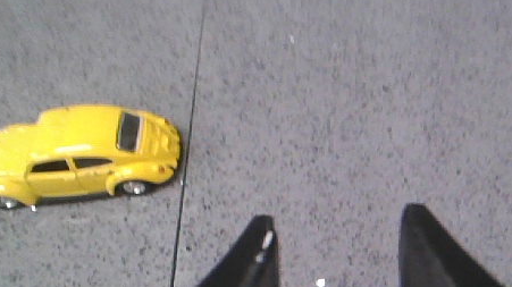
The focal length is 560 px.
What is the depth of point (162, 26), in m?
0.405
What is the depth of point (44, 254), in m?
0.292
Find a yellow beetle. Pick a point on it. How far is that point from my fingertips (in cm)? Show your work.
Where the fingertips would meet: pixel (347, 252), depth ≈ 11.7 cm
Yellow beetle: pixel (78, 157), depth ≈ 29.1 cm
Ahead = object depth − fingertip depth = 29.1 − 11.7 = 17.4 cm
Right of the fingertips ≈ -13.5 cm
Down from the fingertips ≈ -0.2 cm
Total distance = √(ahead² + right² + down²) = √(17.4² + (-13.5)² + (-0.2)²) = 22.0 cm
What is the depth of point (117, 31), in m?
0.404
